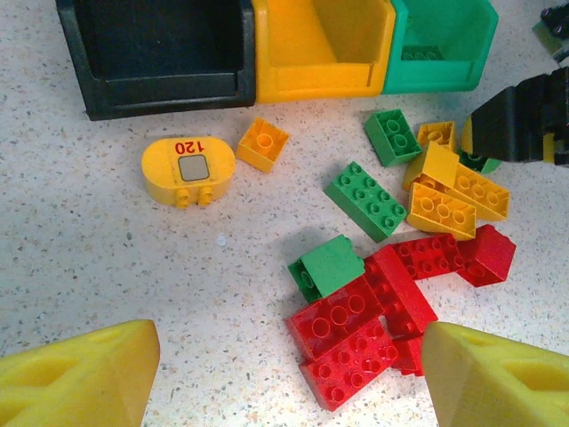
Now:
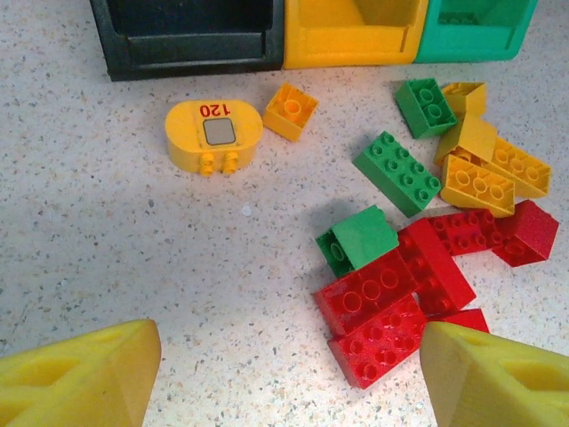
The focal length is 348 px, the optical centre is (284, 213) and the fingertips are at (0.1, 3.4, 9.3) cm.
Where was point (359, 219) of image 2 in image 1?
[327, 248]
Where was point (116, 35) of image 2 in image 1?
[94, 79]
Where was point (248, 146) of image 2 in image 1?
[221, 181]
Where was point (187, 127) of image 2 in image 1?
[163, 164]
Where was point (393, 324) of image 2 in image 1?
[359, 347]
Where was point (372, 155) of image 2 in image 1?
[341, 185]
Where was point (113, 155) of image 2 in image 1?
[92, 190]
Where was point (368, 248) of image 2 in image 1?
[336, 275]
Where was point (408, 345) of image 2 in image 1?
[374, 367]
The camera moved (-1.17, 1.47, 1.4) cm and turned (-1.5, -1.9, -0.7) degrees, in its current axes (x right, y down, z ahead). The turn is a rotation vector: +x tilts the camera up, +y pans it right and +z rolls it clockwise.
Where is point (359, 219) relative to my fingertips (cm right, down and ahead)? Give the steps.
In image 1: (327, 248)
Lens distortion: small
With the camera's turn undone = (327, 248) rotated by (1.5, 1.9, 0.7) degrees = (338, 240)
Shift in x = 338 - 359 = -21 px
Pixels from centre = 338 - 284 = 54 px
Depth = (focal length · move right - pixels from centre · move ahead) / shift = (348 · (-1.17) - 54 · 1.4) / (-21) = (-407.16 - 75.6) / (-21) = -482.76 / (-21) = 23.0 cm
Right of the camera = (x - centre x) · depth / focal length = (359 - 284) · 23.0 / 348 = 5.0 cm
Down from the camera = (y - centre y) · depth / focal length = (219 - 213) · 23.0 / 348 = 0.4 cm
From the fingertips = (right, down, depth) - fingertips = (5.0, 0.4, 23.0) - (0.1, 3.4, 9.3) = (4.9, -3.0, 13.7) cm
Between the fingers? no
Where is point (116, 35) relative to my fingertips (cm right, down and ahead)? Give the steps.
In image 1: (94, 79)
Lens distortion: small
With the camera's turn undone = (94, 79) rotated by (1.5, 1.9, 0.7) degrees = (109, 69)
Shift in y = 69 - 35 = 34 px
Pixels from centre = 69 - 213 = -144 px
Depth = (focal length · move down - pixels from centre · move ahead) / shift = (348 · 1.47 - (-144) · 1.4) / 34 = (511.56 - (-201.6)) / 34 = 713.16 / 34 = 21.0 cm
Right of the camera ≈ -10.3 cm
Down from the camera ≈ -10.9 cm
From the fingertips = (right, down, depth) - fingertips = (-10.3, -10.9, 21.0) - (0.1, 3.4, 9.3) = (-10.4, -14.3, 11.7) cm
Between the fingers? no
